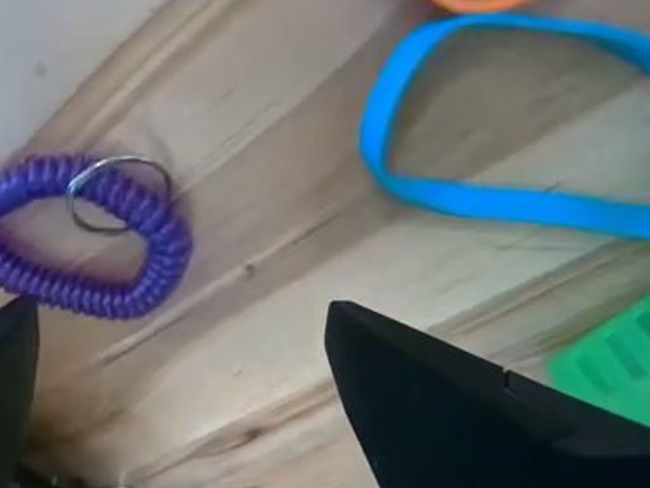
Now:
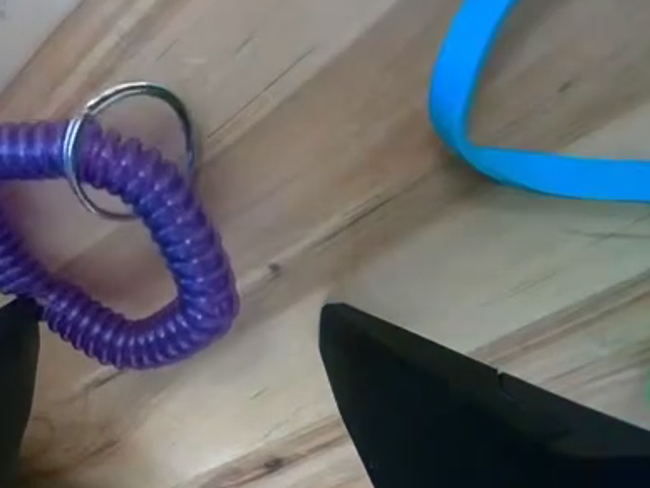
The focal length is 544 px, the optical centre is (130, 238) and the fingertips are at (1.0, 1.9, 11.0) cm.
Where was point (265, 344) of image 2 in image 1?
[242, 331]
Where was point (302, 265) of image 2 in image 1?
[271, 267]
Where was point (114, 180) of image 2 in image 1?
[111, 199]
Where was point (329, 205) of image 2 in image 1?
[289, 220]
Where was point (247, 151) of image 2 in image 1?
[225, 178]
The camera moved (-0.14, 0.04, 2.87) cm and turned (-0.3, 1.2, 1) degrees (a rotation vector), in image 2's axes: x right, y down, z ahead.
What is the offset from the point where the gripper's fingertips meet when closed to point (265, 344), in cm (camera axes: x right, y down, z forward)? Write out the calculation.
Same point in image 1: (242, 331)
Lens distortion: small
Corrected for the turn = (242, 331) rotated by (0.3, -1.2, -1) degrees = (232, 326)
Shift in x = 232 - 265 = -33 px
Pixels from centre = 232 - 130 = 102 px
Depth = (focal length × move right - pixels from centre × move ahead) / shift = (544 × (-0.14) - 102 × 2.87) / (-33) = (-76.16 - 292.74) / (-33) = -368.9 / (-33) = 11.2 cm
Right of the camera = (x - centre x) × depth / focal length = (265 - 130) × 11.2 / 544 = 2.8 cm
Down from the camera = (y - centre y) × depth / focal length = (344 - 238) × 11.2 / 544 = 2.2 cm
From the fingertips = (right, down, depth) - fingertips = (2.8, 2.2, 11.2) - (1.0, 1.9, 11.0) = (1.8, 0.3, 0.2) cm
Would the fingertips close on that exact spot? yes
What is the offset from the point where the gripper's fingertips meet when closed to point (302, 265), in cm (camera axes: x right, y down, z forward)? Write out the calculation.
Same point in image 1: (271, 267)
Lens distortion: small
Corrected for the turn = (271, 267) rotated by (0.3, -1.2, -1) degrees = (259, 262)
Shift in x = 259 - 302 = -43 px
Pixels from centre = 259 - 130 = 129 px
Depth = (focal length × move right - pixels from centre × move ahead) / shift = (544 × (-0.14) - 129 × 2.87) / (-43) = (-76.16 - 370.23) / (-43) = -446.39 / (-43) = 10.4 cm
Right of the camera = (x - centre x) × depth / focal length = (302 - 130) × 10.4 / 544 = 3.3 cm
Down from the camera = (y - centre y) × depth / focal length = (265 - 238) × 10.4 / 544 = 0.5 cm
From the fingertips = (right, down, depth) - fingertips = (3.3, 0.5, 10.4) - (1.0, 1.9, 11.0) = (2.3, -1.4, -0.6) cm
Would the fingertips close on that exact spot? maybe
